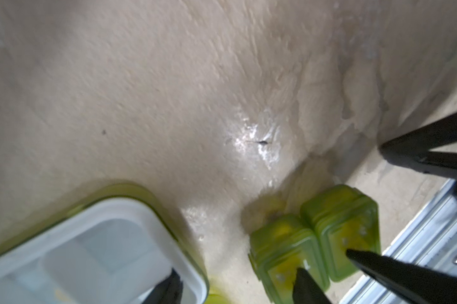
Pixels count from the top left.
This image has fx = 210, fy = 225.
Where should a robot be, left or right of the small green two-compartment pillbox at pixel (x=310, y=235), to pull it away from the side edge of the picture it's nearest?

left

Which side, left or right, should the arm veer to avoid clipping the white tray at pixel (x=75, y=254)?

right

